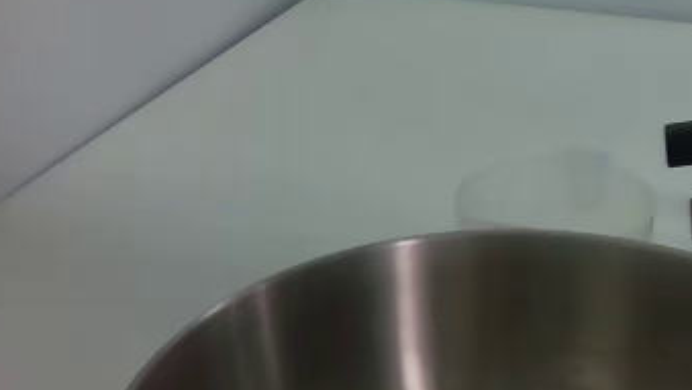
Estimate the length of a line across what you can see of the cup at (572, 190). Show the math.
True size ≈ 9.3 cm
Endpoints: (463, 183), (656, 197)
Size in pixels = √((656 - 463)² + (197 - 183)²) = 194 px
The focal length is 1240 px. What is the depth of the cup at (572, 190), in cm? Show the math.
Distance from the camera = focal length · true size / size in pixels = 1240 · 9.3 / 194 = 59.4 cm
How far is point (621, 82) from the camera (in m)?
0.74
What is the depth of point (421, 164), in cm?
65.2
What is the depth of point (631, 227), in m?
0.57
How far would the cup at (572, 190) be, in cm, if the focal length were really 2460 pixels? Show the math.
Distance from the camera = focal length · true size / size in pixels = 2460 · 9.3 / 194 = 117.9 cm
